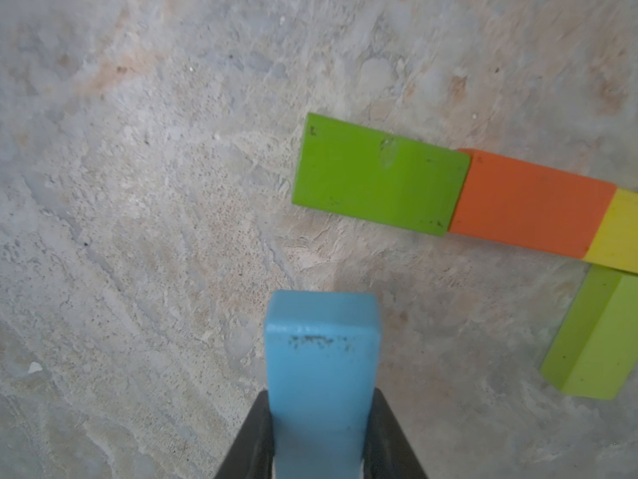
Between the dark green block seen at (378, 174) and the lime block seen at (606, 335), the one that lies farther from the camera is the lime block.
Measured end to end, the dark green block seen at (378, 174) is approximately 6.2 centimeters.
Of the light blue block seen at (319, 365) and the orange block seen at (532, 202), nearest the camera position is the light blue block.
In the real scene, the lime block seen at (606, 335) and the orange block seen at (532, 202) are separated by 8.2 centimeters, point to point.
